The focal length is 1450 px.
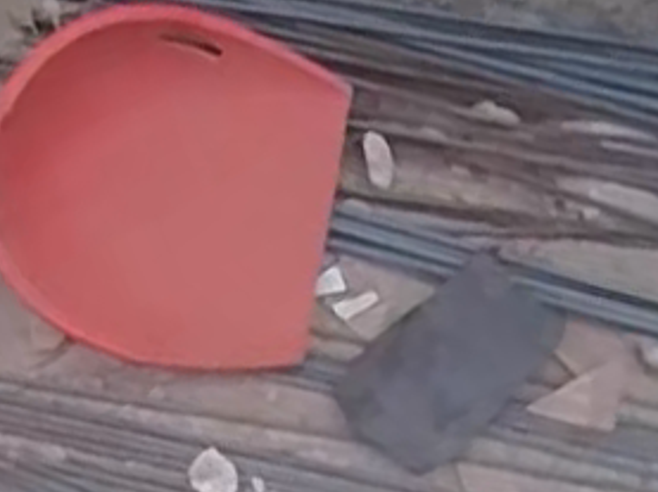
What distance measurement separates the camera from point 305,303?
1.807 m

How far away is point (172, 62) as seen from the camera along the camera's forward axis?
72.94 inches

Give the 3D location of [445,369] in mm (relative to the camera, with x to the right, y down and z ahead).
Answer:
(134, 143, 1718)

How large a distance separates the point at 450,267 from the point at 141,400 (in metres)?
0.419

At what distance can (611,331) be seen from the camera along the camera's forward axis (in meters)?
1.781

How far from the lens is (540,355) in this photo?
1.748 metres

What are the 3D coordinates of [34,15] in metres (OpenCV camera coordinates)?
(-0.402, -0.315, 1.946)

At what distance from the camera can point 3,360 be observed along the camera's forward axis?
176.3cm

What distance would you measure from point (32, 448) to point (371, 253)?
0.485m

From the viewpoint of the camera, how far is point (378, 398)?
5.552ft

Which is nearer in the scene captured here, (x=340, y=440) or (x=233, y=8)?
(x=340, y=440)

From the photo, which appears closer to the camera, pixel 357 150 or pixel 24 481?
pixel 24 481

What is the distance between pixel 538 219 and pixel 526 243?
43 mm

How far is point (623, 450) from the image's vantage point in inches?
67.21

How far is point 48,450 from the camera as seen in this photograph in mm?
1700

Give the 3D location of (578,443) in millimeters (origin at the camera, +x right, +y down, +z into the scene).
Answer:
(281, 223, 1702)

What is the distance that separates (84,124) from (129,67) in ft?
0.312

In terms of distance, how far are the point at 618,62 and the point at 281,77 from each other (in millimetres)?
446

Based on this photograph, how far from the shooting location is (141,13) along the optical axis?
1843mm

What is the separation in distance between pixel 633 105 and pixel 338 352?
1.690 feet

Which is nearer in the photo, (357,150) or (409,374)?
(409,374)
